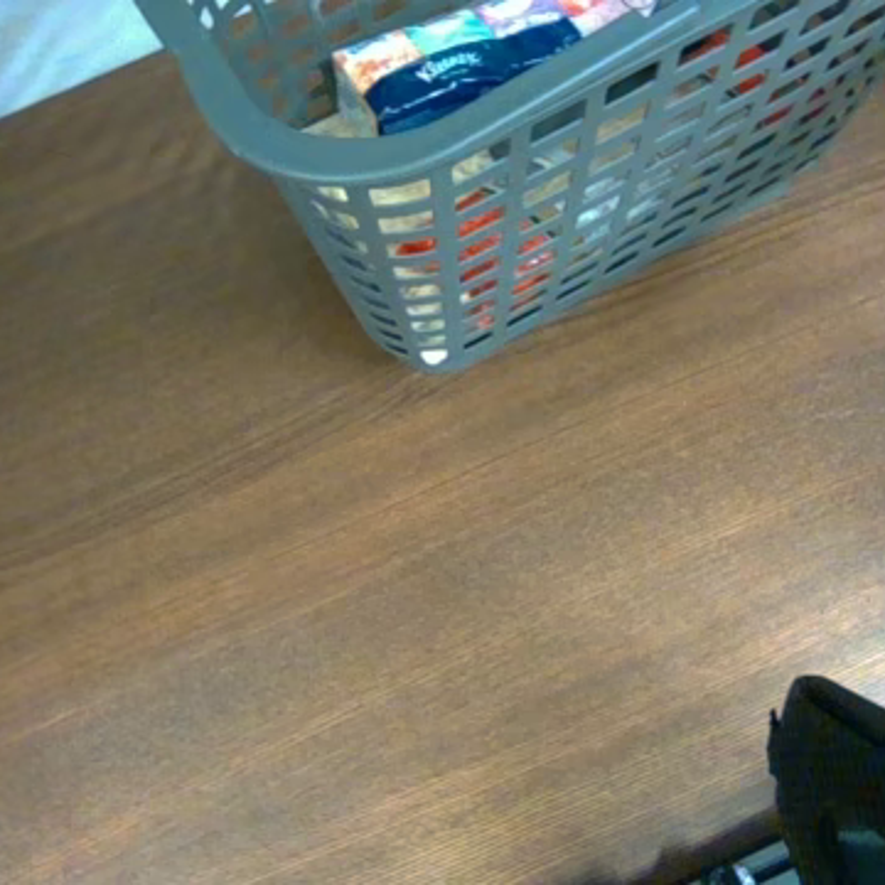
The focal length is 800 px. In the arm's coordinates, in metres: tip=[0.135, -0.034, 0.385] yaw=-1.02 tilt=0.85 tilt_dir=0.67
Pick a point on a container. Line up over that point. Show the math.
Container: pixel (480, 217)
Where the gripper would land: (475, 762)
Error right in the image ≈ 0.015 m
Error up in the image ≈ 0.233 m
Image right, in the arm's axes = (cos(yaw), sin(yaw)) = (cos(-1.02), sin(-1.02)) = (0.523, -0.852)
Image up, in the arm's axes = (-sin(yaw), cos(yaw)) = (0.852, 0.523)
Move = error right × image right + error up × image up = 0.015 × (0.523, -0.852) + 0.233 × (0.852, 0.523) = (0.206, 0.109) m
Goal = tip + move = (0.135, -0.034) + (0.206, 0.109) = (0.341, 0.075) m
Length of the move = √(0.206² + 0.109²) = 0.233 m
Already lined up (within 0.02 m)? 0.233 ≥ 0.02, so no
